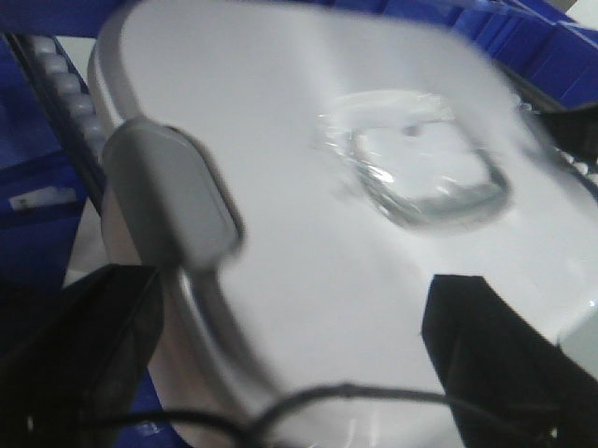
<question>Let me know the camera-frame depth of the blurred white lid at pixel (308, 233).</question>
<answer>Close to 17.9 cm.</answer>
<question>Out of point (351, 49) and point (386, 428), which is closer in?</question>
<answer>The closer one is point (386, 428).</answer>
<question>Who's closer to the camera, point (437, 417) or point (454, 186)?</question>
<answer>It looks like point (437, 417) is nearer.</answer>
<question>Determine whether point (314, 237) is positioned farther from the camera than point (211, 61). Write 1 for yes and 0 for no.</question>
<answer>0</answer>
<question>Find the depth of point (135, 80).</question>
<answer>Its depth is about 18.4 cm.</answer>
